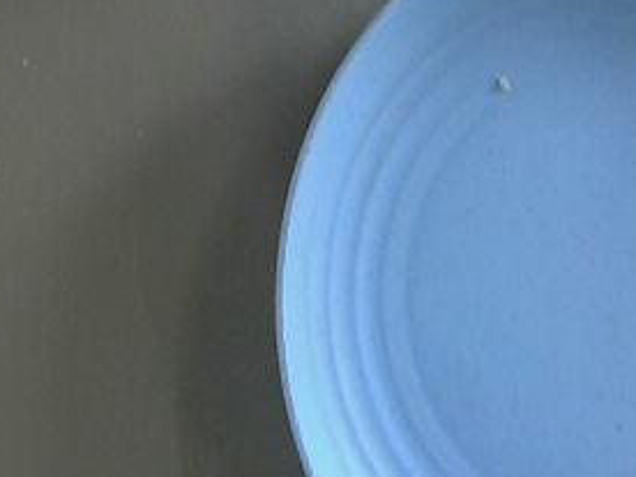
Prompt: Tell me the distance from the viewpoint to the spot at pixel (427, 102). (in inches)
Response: 11.9 in.

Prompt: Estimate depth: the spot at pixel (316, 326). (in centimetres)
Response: 28.8 cm.

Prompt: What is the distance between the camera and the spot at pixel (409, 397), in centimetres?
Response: 30.4 cm.

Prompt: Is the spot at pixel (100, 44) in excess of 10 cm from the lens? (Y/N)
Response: Y.

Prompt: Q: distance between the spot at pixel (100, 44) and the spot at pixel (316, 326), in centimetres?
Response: 9.5 cm.

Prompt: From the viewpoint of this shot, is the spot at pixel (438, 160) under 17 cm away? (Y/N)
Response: N.

